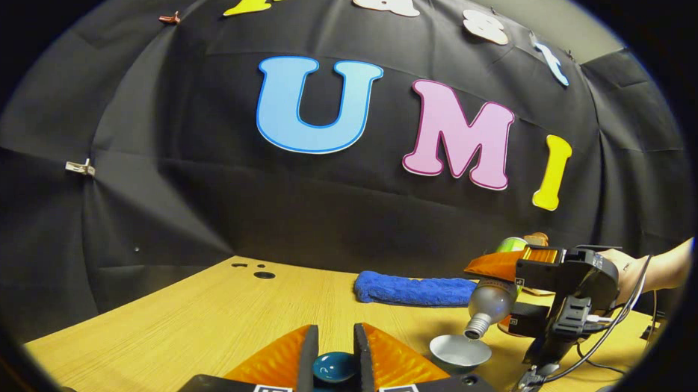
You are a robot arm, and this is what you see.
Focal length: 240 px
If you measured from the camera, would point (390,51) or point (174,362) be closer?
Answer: Point (174,362)
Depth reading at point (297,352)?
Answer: 92 mm
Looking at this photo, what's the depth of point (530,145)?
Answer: 695 mm
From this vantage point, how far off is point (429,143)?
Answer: 672 mm
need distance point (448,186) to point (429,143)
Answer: 156 mm
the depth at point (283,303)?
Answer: 406 mm
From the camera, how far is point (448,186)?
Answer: 690 mm
